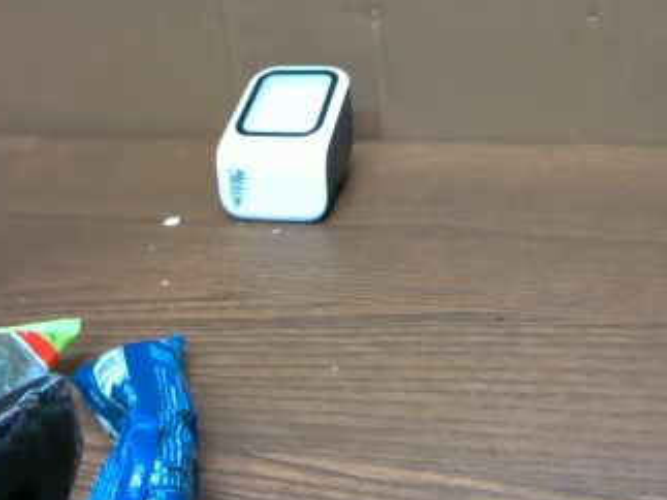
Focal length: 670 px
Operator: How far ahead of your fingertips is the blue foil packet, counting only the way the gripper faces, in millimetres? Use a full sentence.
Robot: The forward distance from the fingertips along the gripper's axis to the blue foil packet is 166 millimetres.
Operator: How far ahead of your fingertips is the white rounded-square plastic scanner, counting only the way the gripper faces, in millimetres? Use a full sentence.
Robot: The forward distance from the fingertips along the gripper's axis to the white rounded-square plastic scanner is 407 millimetres.
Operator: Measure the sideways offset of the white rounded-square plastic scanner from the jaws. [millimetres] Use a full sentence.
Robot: The side-to-side move that centers the gripper on the white rounded-square plastic scanner is 88 millimetres left.
